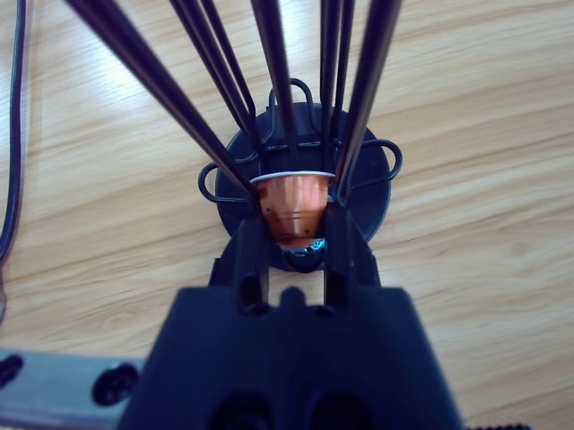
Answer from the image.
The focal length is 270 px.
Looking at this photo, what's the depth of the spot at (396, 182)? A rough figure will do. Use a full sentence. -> The spot at (396, 182) lies at roughly 17 centimeters from the camera.
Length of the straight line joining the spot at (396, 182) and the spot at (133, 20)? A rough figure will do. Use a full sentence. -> Between the spot at (396, 182) and the spot at (133, 20), the distance is 24 centimeters.
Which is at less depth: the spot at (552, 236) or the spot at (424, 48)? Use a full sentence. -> Looking at the spot at (552, 236) and the spot at (424, 48), what sits nearer the lens is the spot at (552, 236).
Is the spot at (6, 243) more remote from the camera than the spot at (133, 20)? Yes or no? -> No.
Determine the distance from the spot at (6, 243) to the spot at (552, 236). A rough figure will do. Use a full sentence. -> The vector from the spot at (6, 243) to the spot at (552, 236) has a length of 36 centimeters.
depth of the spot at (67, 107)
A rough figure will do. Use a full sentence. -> The z-distance from the camera to the spot at (67, 107) is 20 centimeters.
